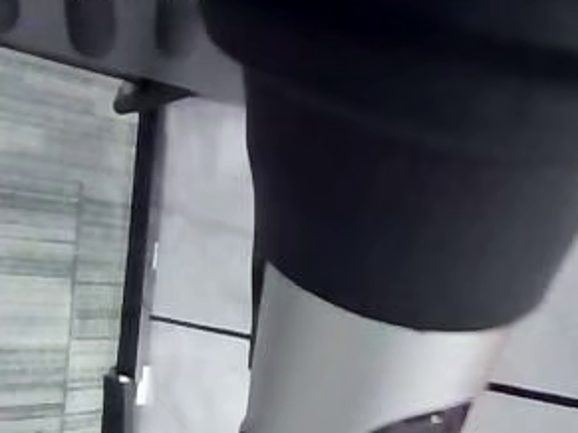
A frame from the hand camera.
1. Find which of the point at <416, 183> and the point at <151, 332> lies farther from the camera. Answer in a sentence.
Of the point at <416, 183> and the point at <151, 332>, the camera is farther from the point at <151, 332>.
2. Is the gap between the camera and the point at <249, 48> smaller than 30 millimetres?
Nope.
3. Given the point at <418, 428> and the point at <485, 408>, return the one closer to the camera. Answer in a sentence.
In the comparison between the point at <418, 428> and the point at <485, 408>, the closer to the camera is the point at <418, 428>.
4. Which is the more faraway one, the point at <163, 326> or the point at <475, 410>? Answer in a sentence.
Between the point at <475, 410> and the point at <163, 326>, the one that lies farther from the camera is the point at <163, 326>.
5. What's the as-the-crow-flies distance from the point at <416, 183> to the point at <485, 408>? Answer in a sentence.
The distance from the point at <416, 183> to the point at <485, 408> is 453 millimetres.
6. Quick check: how far is the point at <418, 428> from the point at <163, 326>? Answer in a sentence.
The point at <418, 428> and the point at <163, 326> are 731 millimetres apart.
